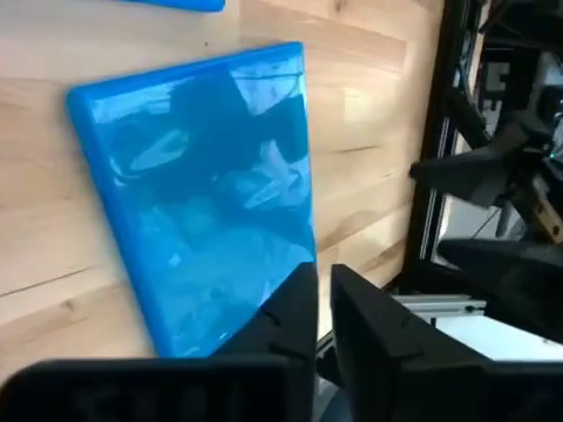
Which is closer to where the photo was taken from, the blue jewel case at (207, 201) or the point at (404, 156)?
a. the blue jewel case at (207, 201)
b. the point at (404, 156)

a. the blue jewel case at (207, 201)

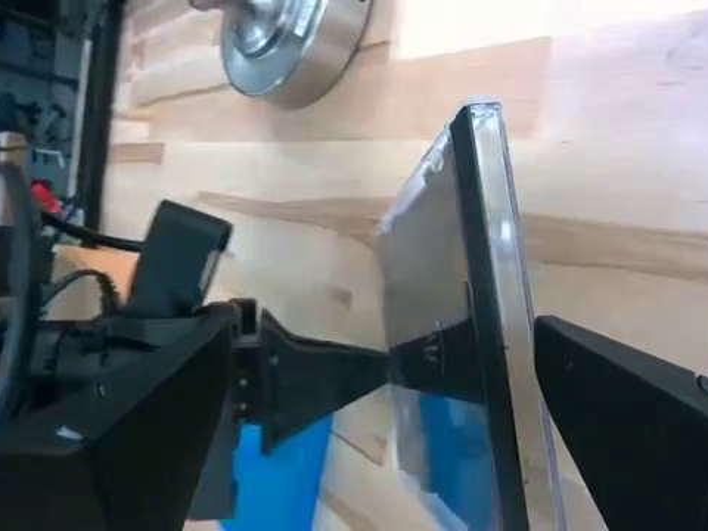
Which is closer to where the photo was taken from, the point at (587, 195) or the point at (326, 89)?
a. the point at (587, 195)
b. the point at (326, 89)

a. the point at (587, 195)

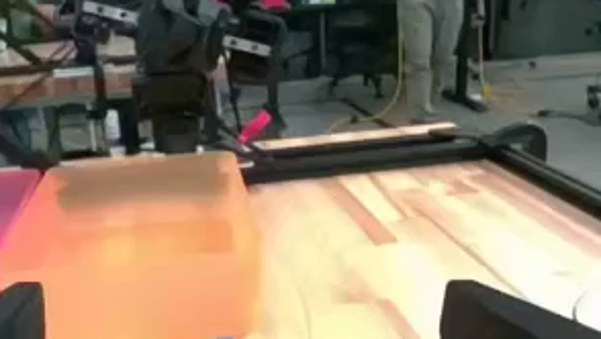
Which is closer to where the photo was taken from, the point at (86, 335) or the point at (563, 19)?
a. the point at (86, 335)
b. the point at (563, 19)

a. the point at (86, 335)

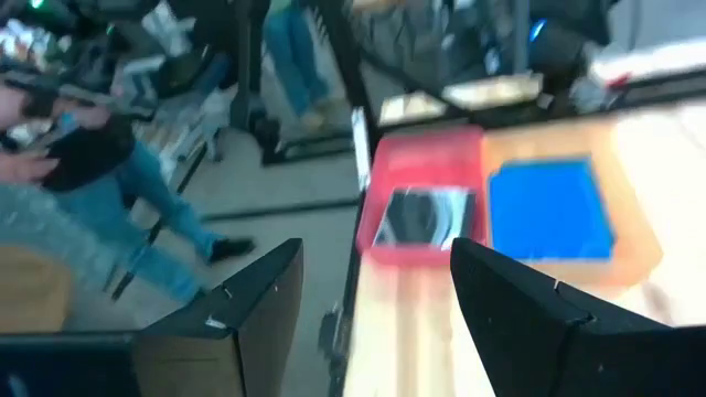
Which is closer to where the photo was taken from, the point at (218, 245) or the point at (151, 81)?
a. the point at (218, 245)
b. the point at (151, 81)

a. the point at (218, 245)

